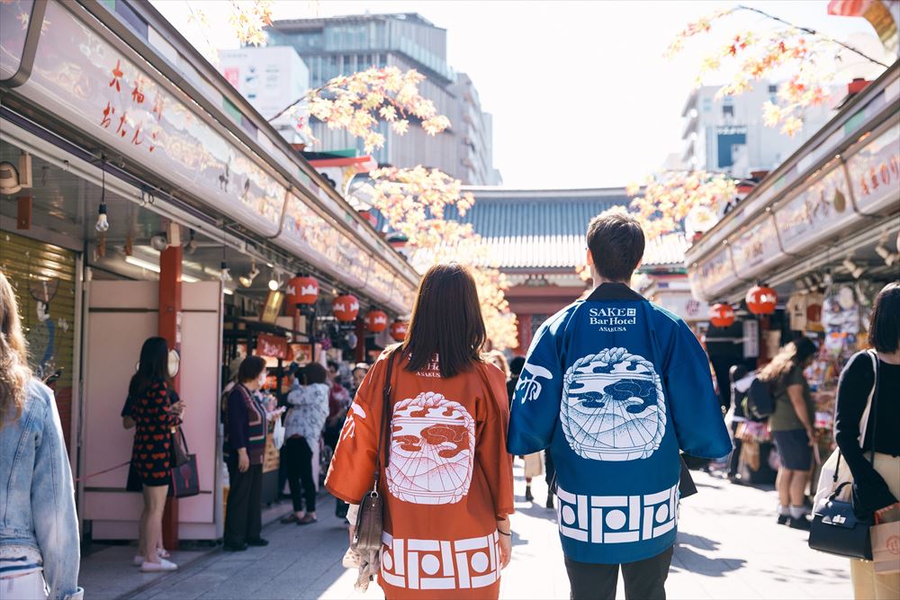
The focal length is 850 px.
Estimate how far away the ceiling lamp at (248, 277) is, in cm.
957.0
